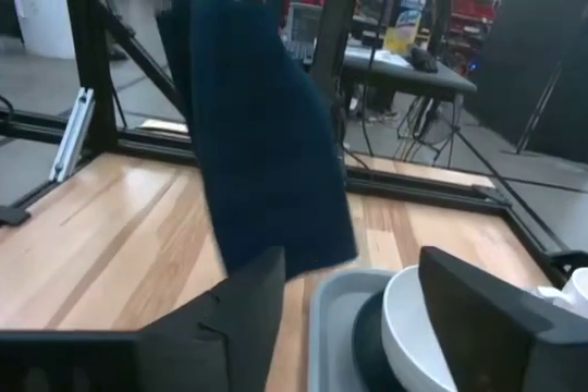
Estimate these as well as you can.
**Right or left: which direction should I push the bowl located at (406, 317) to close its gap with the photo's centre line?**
Left.

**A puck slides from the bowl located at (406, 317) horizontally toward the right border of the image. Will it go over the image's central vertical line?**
No.

